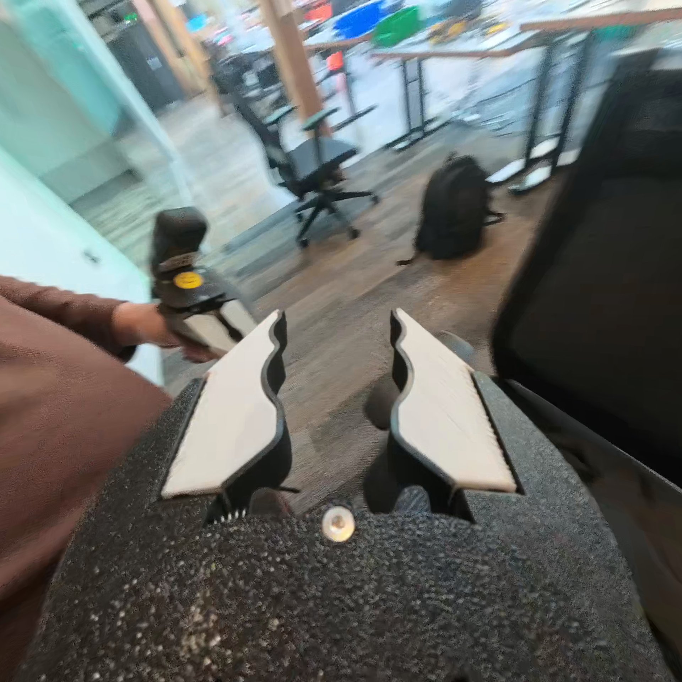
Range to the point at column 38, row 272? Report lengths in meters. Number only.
1.38
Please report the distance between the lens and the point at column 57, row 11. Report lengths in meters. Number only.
2.31
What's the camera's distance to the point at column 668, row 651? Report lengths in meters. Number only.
0.31
